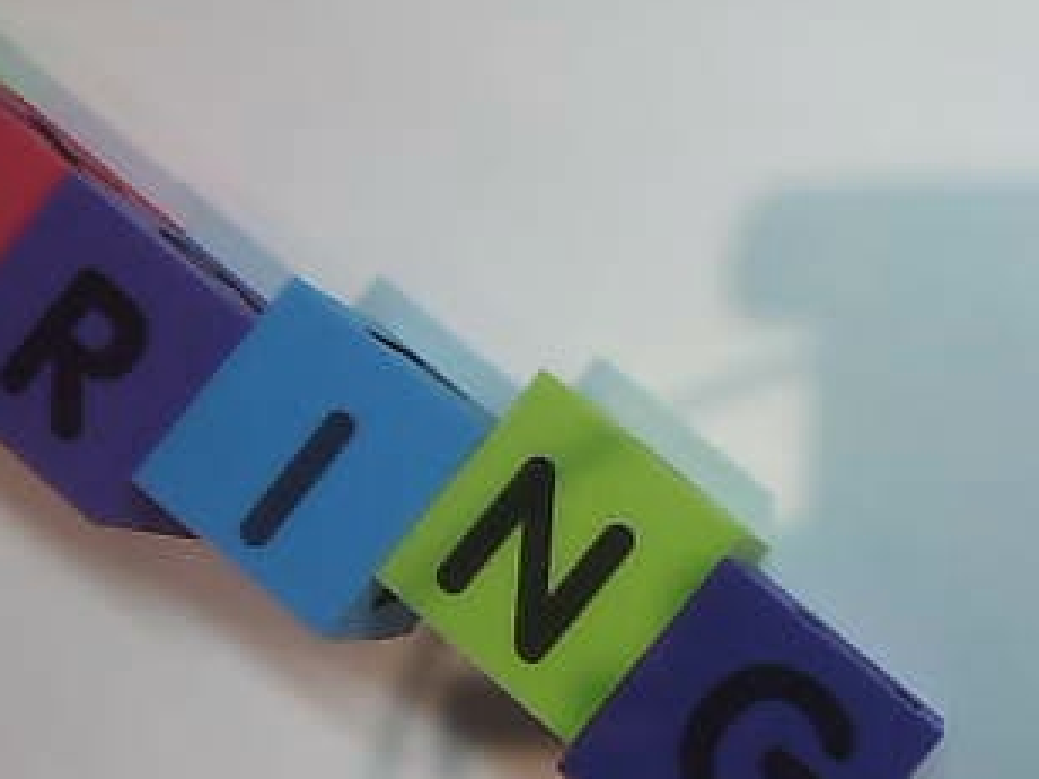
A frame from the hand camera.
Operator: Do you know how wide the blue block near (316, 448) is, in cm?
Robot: 4.8 centimetres wide.
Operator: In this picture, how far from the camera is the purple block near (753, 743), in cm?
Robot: It's 27.3 centimetres away.
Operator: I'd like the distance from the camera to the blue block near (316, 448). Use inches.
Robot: Somewhere near 11.5 inches.
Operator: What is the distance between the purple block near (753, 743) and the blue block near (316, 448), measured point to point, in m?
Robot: Around 0.099 metres.
